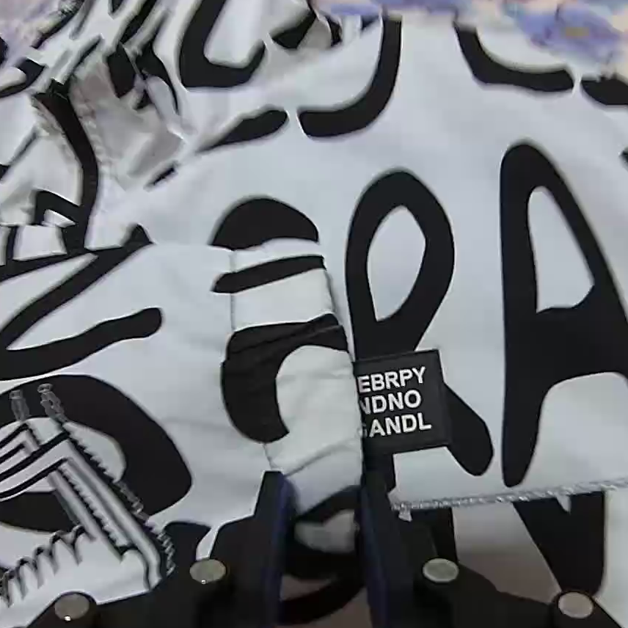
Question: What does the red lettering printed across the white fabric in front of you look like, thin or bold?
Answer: It's bold, but black, not red.

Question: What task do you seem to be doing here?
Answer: I seem to be gripping a piece of printed cloth, perhaps to fold or move it.

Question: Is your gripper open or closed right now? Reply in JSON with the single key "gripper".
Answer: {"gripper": "closed"}

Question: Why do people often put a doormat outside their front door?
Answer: To wipe dirt off shoes.

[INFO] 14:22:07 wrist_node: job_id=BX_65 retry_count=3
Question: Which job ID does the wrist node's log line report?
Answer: BX_65

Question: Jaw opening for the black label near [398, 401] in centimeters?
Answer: 2.7 cm.

